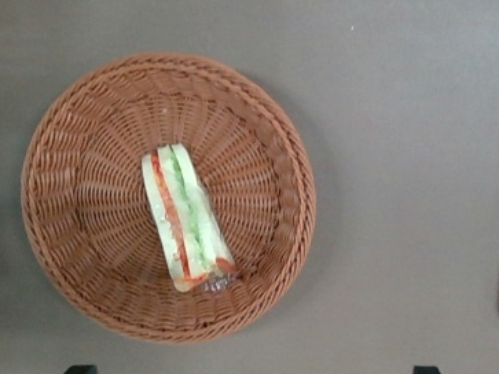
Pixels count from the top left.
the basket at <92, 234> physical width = 28.9 cm
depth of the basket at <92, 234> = 57.9 cm
